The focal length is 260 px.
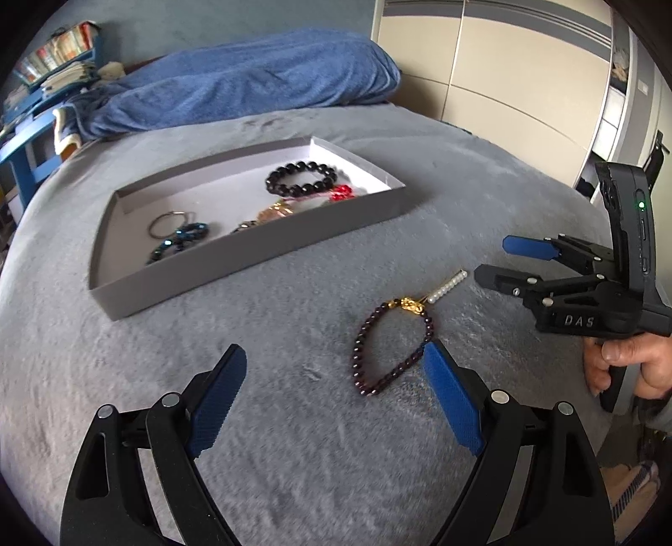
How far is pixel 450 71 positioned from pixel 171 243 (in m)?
1.655

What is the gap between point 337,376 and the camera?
0.451 ft

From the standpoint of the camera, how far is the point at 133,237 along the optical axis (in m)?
0.207

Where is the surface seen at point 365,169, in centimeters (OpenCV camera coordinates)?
(3.4, -12.5, 28.2)

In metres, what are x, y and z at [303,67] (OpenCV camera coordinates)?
(-0.122, -0.797, 0.739)

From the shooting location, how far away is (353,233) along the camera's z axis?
0.766 feet

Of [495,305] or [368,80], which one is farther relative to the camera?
[368,80]

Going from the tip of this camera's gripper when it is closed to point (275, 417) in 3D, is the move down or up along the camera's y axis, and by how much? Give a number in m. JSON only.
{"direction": "down", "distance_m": 0.038}

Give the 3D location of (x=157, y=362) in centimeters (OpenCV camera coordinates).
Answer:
(-11.3, 5.4, 12.8)

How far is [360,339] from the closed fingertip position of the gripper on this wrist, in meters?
0.028

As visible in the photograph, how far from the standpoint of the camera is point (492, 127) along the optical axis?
3.300 feet

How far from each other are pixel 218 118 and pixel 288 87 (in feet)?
0.900

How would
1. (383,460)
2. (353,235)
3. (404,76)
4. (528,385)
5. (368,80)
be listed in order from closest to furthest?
1. (383,460)
2. (528,385)
3. (353,235)
4. (368,80)
5. (404,76)

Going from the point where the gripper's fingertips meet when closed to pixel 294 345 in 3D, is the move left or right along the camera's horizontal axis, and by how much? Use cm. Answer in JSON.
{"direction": "left", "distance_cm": 2.5}

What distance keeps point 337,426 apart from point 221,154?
1.049 ft

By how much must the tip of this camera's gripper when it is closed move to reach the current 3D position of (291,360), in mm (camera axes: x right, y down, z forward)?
(-26, 14, 12)

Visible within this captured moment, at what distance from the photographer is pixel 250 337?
150 mm

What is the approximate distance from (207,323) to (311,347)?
0.233 feet

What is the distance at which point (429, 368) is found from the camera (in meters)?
0.103

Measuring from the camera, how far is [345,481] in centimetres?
9.5

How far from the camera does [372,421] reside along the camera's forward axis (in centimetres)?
11.9

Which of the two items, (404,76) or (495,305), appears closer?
(495,305)

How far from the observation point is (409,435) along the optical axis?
113mm

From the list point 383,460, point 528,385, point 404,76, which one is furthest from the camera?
point 404,76

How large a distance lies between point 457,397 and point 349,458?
0.066 meters

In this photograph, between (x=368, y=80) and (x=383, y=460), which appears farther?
(x=368, y=80)

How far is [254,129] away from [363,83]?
568 millimetres
